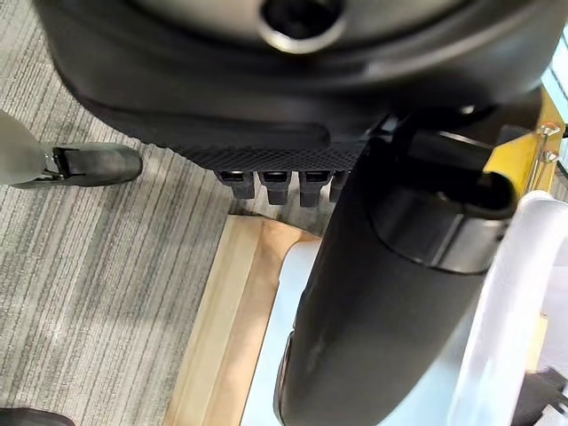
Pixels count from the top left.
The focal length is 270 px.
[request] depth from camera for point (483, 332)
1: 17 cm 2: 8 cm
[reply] 1
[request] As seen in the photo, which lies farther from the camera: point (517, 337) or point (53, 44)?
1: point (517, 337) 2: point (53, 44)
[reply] 1
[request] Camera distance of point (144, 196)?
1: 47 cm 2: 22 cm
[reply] 1
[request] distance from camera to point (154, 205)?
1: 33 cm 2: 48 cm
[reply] 2
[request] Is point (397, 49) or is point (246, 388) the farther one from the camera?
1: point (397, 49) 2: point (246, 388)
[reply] 2
